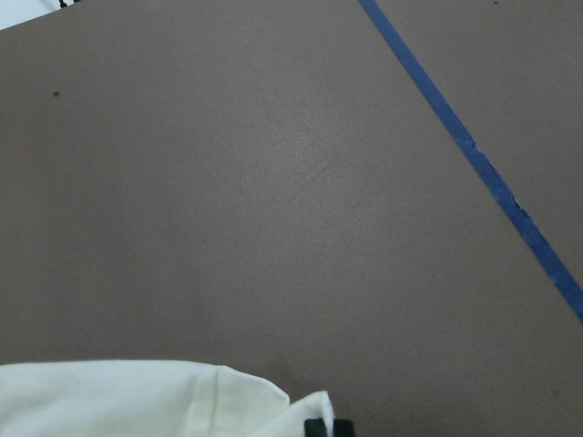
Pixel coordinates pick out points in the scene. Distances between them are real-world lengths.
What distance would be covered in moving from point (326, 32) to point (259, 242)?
154 millimetres

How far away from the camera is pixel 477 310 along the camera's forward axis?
0.665ft

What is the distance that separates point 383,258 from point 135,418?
0.141 meters

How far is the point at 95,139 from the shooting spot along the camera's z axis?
0.853ft

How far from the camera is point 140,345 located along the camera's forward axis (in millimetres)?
208

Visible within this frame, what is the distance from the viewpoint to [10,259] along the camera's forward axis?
0.231 meters

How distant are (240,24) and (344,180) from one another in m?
0.142

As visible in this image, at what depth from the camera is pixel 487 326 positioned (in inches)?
7.86

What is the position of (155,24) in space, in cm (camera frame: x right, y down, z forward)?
(-9.7, -13.6, 29.7)

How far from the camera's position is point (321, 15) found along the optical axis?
0.949 feet

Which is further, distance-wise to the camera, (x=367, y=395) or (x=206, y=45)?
(x=206, y=45)

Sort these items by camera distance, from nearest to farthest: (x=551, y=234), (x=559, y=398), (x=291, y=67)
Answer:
(x=559, y=398)
(x=551, y=234)
(x=291, y=67)

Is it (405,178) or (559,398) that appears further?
(405,178)

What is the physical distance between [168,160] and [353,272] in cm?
12.7

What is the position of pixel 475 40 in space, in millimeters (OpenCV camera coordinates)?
(117, -114, 271)

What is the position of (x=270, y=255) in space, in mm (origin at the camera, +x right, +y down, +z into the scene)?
(-12, 20, 222)

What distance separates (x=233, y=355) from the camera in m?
0.203

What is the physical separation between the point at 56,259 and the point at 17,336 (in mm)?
43

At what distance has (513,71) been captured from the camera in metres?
0.259

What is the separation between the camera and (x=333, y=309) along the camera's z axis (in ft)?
0.683

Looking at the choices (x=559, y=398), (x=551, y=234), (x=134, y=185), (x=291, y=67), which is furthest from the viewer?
(x=291, y=67)

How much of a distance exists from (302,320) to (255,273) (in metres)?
0.034

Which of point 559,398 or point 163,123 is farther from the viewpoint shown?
point 163,123
